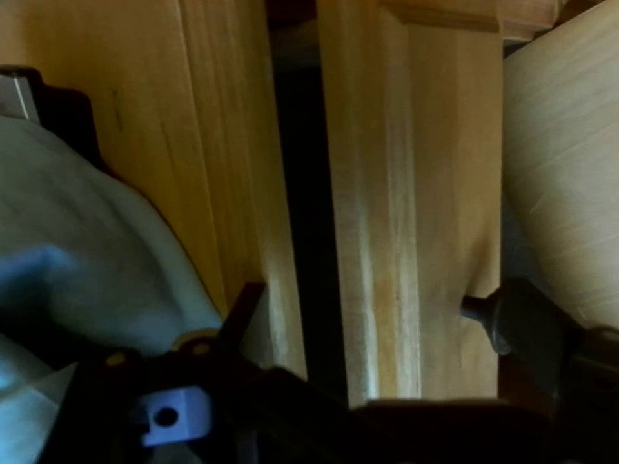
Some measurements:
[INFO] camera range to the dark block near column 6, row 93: 7 inches.
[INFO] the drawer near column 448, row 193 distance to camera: 7 inches.
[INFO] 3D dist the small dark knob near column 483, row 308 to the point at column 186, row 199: 5 inches.
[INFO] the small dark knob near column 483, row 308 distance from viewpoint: 8 inches.
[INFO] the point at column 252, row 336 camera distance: 5 inches.
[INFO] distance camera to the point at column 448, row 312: 8 inches.
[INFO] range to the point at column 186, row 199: 6 inches.
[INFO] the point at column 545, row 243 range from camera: 17 inches.
